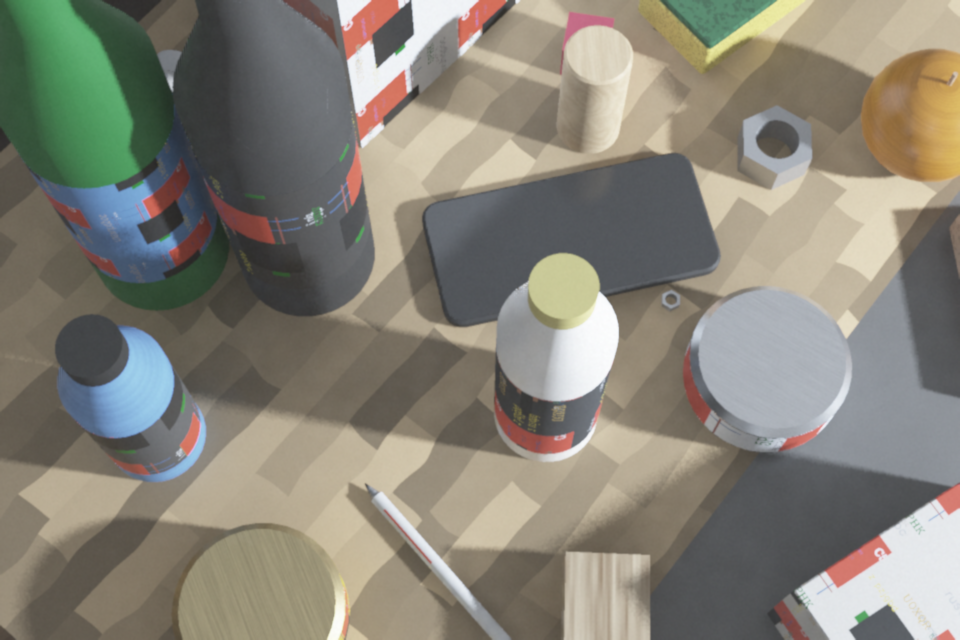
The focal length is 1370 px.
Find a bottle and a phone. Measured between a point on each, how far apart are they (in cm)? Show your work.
Bottle: pixel (553, 359), depth ~ 60.5 cm
Phone: pixel (577, 215), depth ~ 77.7 cm
Difference across the image ~ 8.0 cm
Depth difference = 77.7 - 60.5 = 17.2 cm
Distance = sqrt(difference across the image**2 + depth difference**2) = sqrt(8.0**2 + 17.2**2) = 19.0 cm
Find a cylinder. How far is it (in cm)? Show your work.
Position in the image: (593, 88)
Opposite edges: (561, 83), (625, 95)
Span in pixels = sqrt((625 - 561)**2 + (95 - 83)**2) = 65 px
Physical span ~ 3.5 cm
Distance = focal length * physical span / span in pixels = 1370 * 3.5 / 65 = 73.8 cm
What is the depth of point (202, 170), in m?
0.64
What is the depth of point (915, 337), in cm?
76.0
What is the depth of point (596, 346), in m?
0.61
